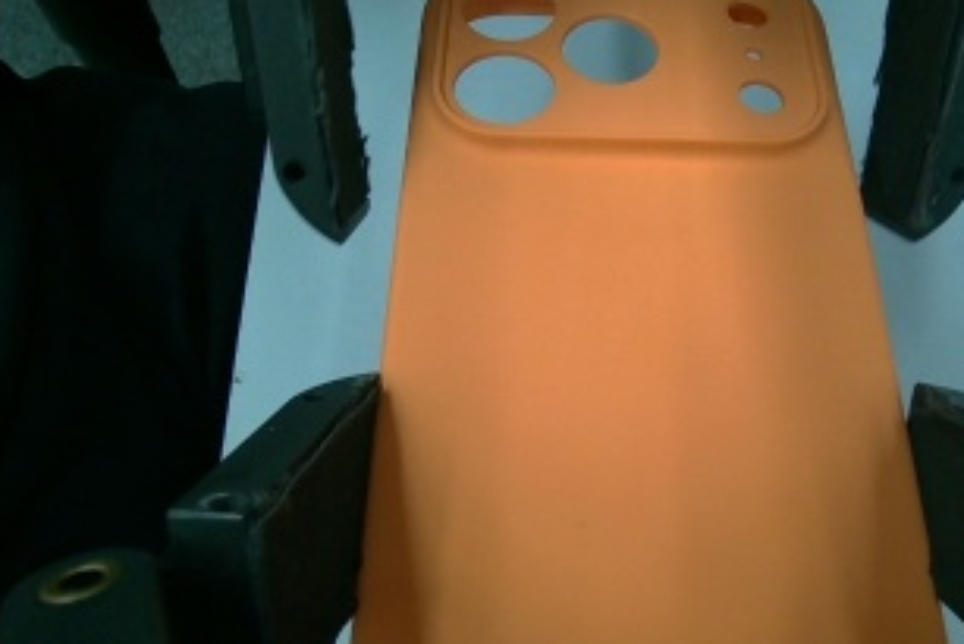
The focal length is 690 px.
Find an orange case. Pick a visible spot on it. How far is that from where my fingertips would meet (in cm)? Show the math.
Where the fingertips would meet: at (627, 404), depth ≈ 11.2 cm
Orange case: at (645, 576), depth ≈ 8.0 cm
Forward = object depth - fingertip depth = 8.0 - 11.2 = -3.2 cm
Right of the fingertips ≈ -0.1 cm
Down from the fingertips ≈ 1.8 cm
Total distance = √(forward² + right² + down²) = √((-3.2)² + (-0.1)² + 1.8²) = 3.7 cm
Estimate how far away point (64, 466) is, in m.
0.261
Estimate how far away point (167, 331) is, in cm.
29.2
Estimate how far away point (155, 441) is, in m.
0.285
